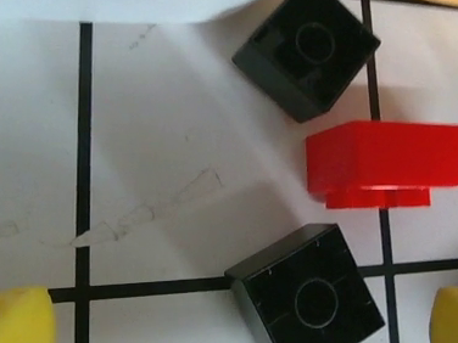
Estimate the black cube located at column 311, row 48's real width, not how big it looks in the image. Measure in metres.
0.036 m

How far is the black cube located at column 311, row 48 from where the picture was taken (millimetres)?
145 mm

